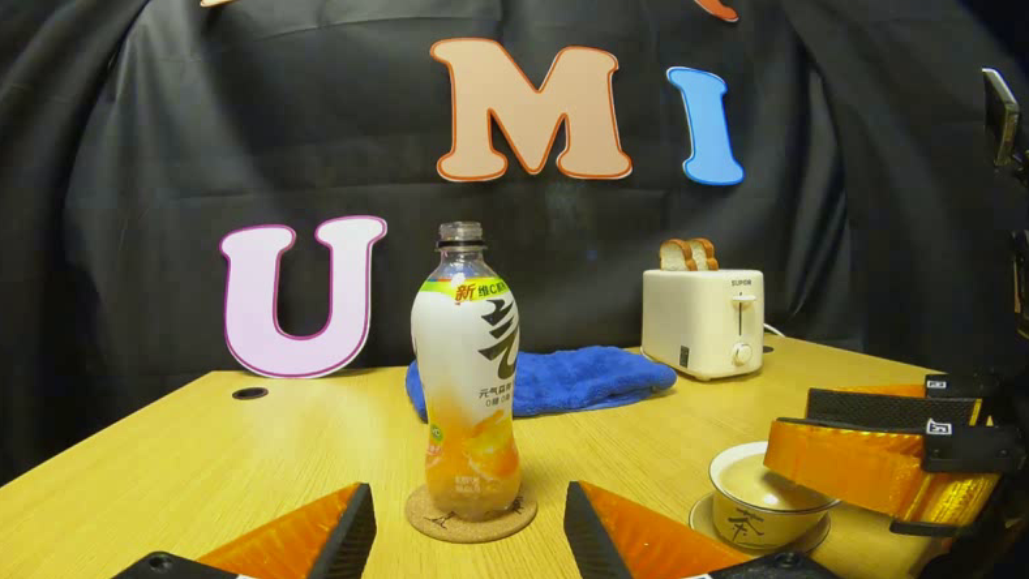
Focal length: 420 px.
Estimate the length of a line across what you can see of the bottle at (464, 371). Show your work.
Actual span ≈ 5.1 cm
Edges: (419, 372), (514, 371)
Span in the image = √((514 - 419)² + (372 - 371)²) = 95 px
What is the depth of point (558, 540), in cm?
21.3
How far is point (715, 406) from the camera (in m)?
0.402
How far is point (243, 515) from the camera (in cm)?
23.3
